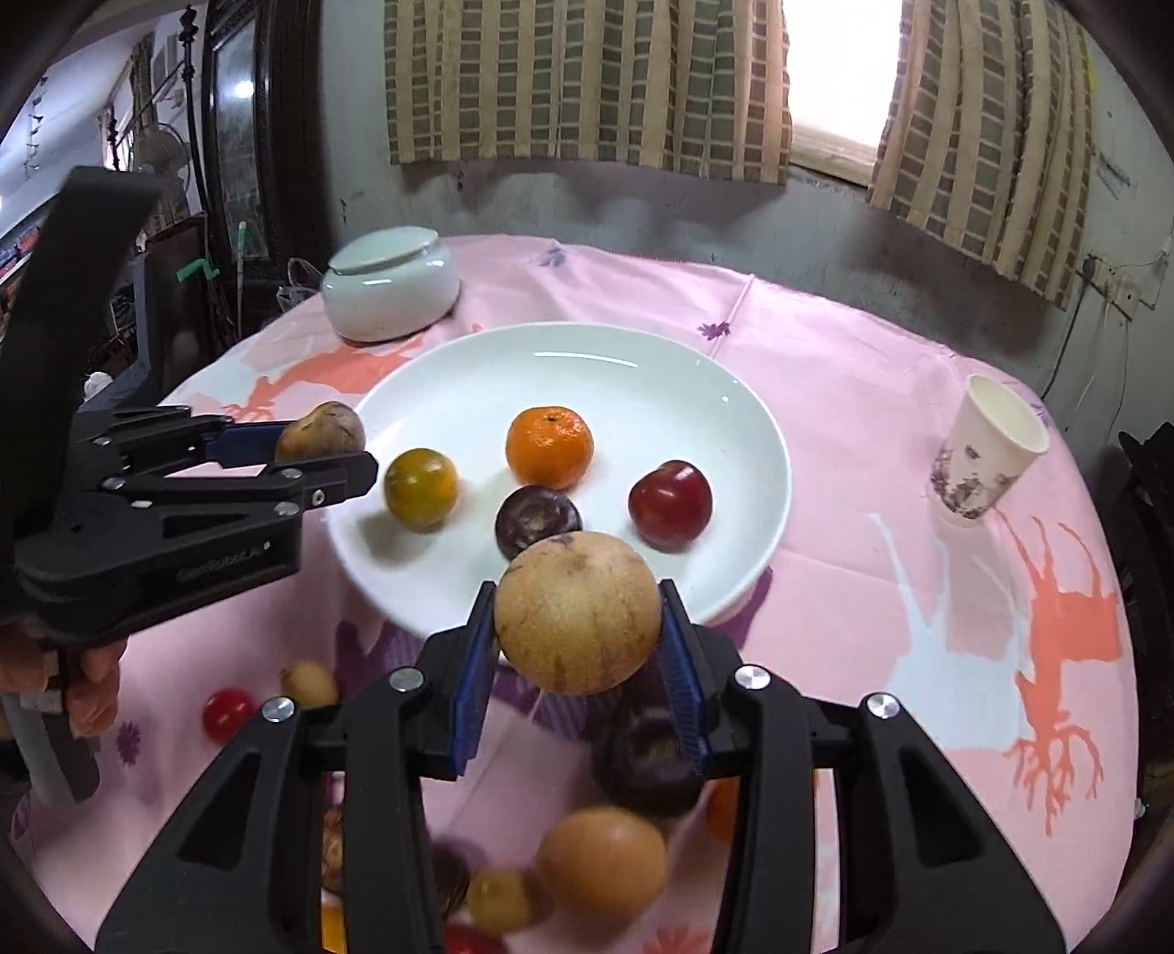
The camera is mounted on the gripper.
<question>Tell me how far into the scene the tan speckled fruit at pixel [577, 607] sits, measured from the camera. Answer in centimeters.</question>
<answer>Roughly 9.4 cm.</answer>
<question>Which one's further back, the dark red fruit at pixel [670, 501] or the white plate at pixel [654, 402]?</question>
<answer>The farther one is the white plate.</answer>
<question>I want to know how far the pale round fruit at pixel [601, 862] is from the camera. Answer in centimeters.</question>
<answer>The pale round fruit at pixel [601, 862] sits about 10.5 cm away.</answer>
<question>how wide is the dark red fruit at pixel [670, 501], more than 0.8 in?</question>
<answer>yes</answer>
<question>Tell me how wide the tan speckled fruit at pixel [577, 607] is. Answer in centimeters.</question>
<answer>About 3.8 cm, judging by the image.</answer>
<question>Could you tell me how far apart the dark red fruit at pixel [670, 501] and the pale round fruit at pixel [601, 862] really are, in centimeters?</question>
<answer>About 15.0 cm.</answer>
